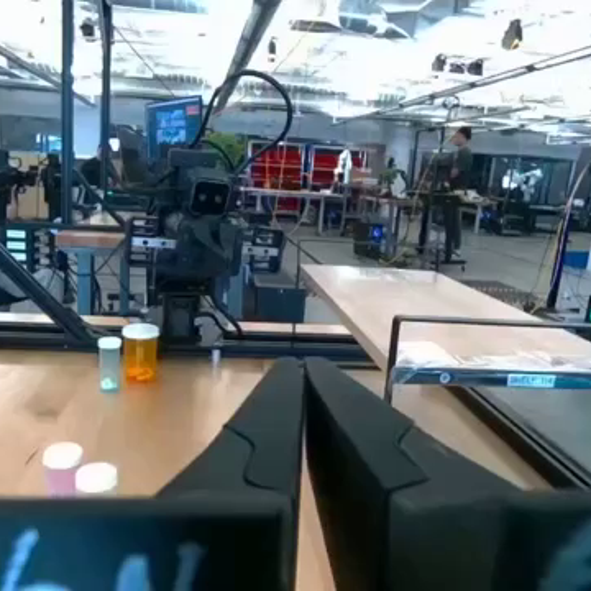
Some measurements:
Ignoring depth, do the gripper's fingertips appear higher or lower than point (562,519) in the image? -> In the image, the gripper's fingertips appear higher than point (562,519).
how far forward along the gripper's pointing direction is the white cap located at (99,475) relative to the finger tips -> Estimated 19.5 cm.
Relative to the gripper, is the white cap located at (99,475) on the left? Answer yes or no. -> yes
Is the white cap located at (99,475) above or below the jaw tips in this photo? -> In the photo, the white cap located at (99,475) is below the jaw tips.
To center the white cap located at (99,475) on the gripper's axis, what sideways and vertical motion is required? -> It's 12.0 cm left and 18.6 cm down.
